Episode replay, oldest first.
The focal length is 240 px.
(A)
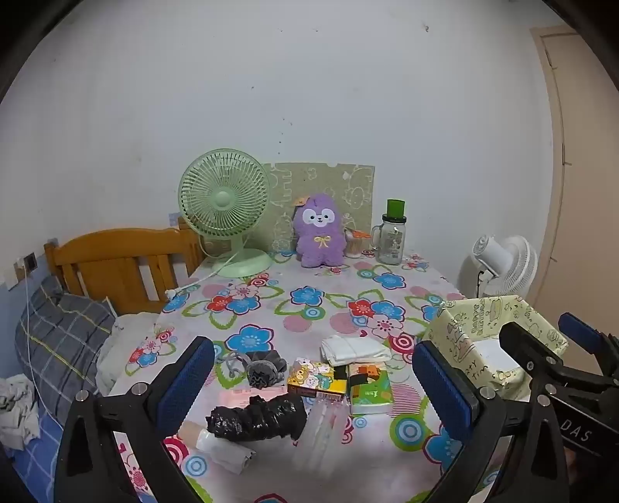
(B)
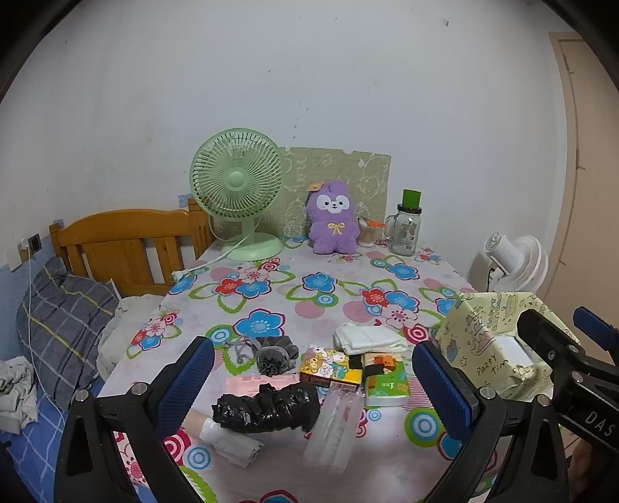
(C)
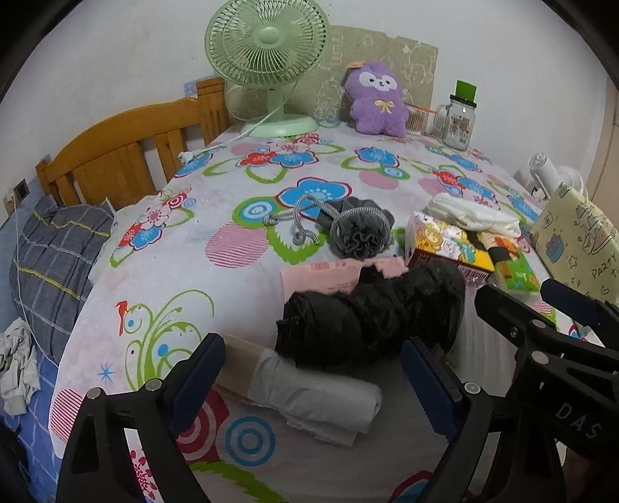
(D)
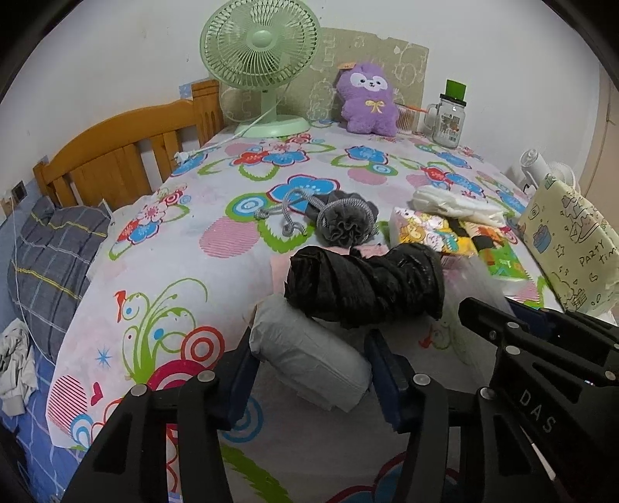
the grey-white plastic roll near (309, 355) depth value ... 9 centimeters
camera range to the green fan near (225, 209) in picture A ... 49 centimeters
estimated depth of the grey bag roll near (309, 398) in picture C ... 10 centimeters
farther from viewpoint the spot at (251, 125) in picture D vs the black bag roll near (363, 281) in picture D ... the spot at (251, 125) in picture D
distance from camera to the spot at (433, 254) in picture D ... 13 centimeters
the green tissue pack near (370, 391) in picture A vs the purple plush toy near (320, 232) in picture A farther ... the purple plush toy
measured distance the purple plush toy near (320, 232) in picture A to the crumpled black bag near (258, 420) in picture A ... 51 centimeters
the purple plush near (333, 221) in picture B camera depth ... 62 centimeters
